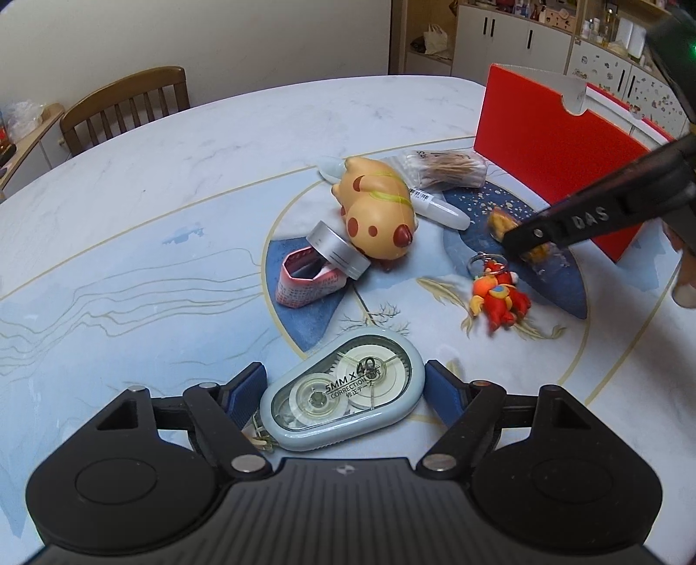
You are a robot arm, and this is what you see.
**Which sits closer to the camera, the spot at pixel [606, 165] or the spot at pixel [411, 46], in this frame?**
the spot at pixel [606, 165]

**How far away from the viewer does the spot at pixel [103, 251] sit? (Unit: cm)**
23.0 cm

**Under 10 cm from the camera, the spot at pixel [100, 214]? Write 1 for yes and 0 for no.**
0

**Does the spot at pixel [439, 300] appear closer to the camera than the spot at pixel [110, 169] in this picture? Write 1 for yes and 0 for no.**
1

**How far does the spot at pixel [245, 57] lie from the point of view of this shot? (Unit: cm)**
90.2 cm

